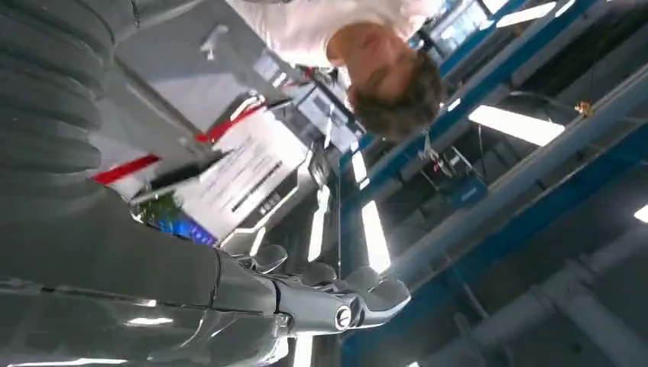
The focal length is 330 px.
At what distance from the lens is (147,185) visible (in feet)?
4.55
